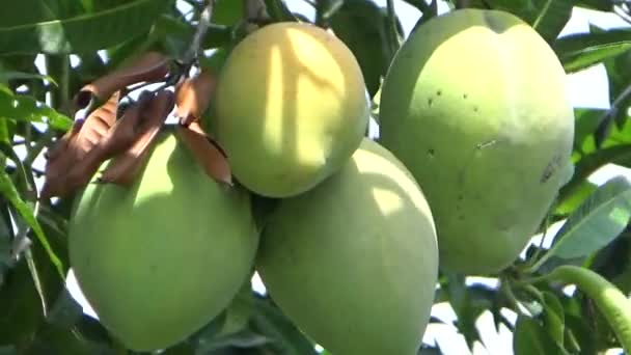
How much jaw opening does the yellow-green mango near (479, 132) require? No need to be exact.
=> About 10 centimeters
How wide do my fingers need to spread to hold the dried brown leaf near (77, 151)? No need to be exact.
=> About 2 centimeters
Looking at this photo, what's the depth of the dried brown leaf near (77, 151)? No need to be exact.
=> About 102 centimeters
